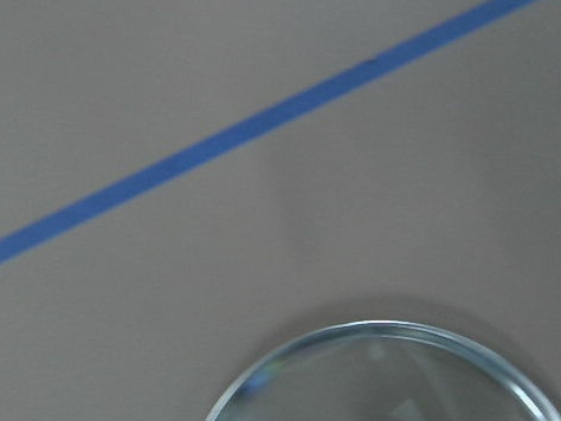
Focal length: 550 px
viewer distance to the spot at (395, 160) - 25.4 centimeters
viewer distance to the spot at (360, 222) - 25.2 centimeters
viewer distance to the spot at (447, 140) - 25.5 centimeters
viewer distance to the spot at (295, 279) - 24.9 centimeters
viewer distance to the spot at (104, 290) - 24.8 centimeters
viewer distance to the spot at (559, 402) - 24.5 centimeters
